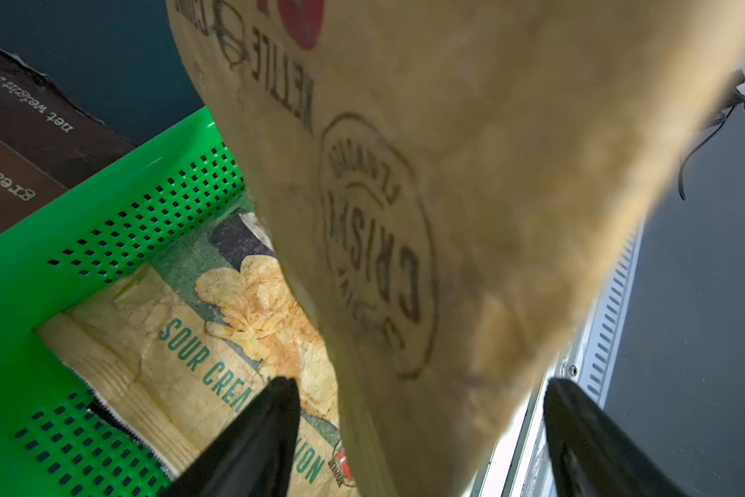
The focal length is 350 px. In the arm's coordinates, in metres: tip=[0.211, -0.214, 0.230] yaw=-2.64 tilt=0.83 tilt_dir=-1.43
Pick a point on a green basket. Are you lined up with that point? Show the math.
Green basket: at (28, 458)
Going straight down, the gripper lands at: (423, 399)
Offset right in the picture ≈ -0.139 m
Offset up in the picture ≈ -0.038 m
Picture right, in the arm's axes = (cos(yaw), sin(yaw)) = (cos(-2.64), sin(-2.64)) = (-0.877, -0.481)
Picture up, in the arm's axes = (-sin(yaw), cos(yaw)) = (0.481, -0.877)
Move = offset right · picture right + offset up · picture up = -0.139 · (-0.877, -0.481) + (-0.038) · (0.481, -0.877) = (0.104, 0.100) m
Goal = tip + move = (0.211, -0.214) + (0.104, 0.100) = (0.315, -0.114) m
Distance to move = √(0.104² + 0.100²) = 0.144 m
Lined up (within 0.02 m)? 0.144 ≥ 0.02, so no
